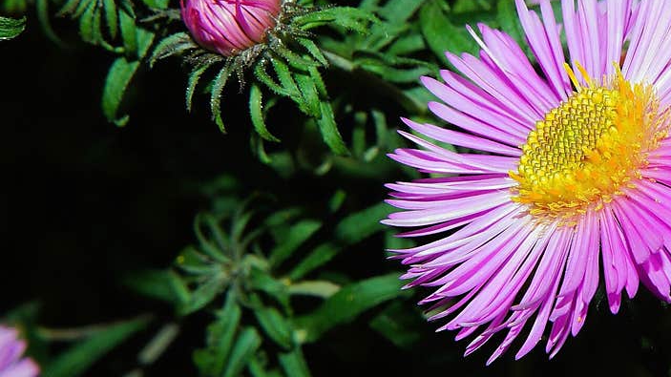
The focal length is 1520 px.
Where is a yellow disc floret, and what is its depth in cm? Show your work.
Pixel: (589, 148)
Endpoints: (524, 203), (652, 91)
Apparent size = √((652 - 524)² + (203 - 91)²) = 170 px
Actual size ≈ 1.6 cm
Distance from the camera = focal length × actual size / apparent size = 1520 × 1.6 / 170 = 14.3 cm
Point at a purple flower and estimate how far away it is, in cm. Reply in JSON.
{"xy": [604, 152], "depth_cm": 13.9}
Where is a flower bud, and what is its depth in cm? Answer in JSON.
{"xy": [231, 5], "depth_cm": 13.2}
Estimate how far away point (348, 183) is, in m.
0.167
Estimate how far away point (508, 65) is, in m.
0.143
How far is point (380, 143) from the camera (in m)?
0.159
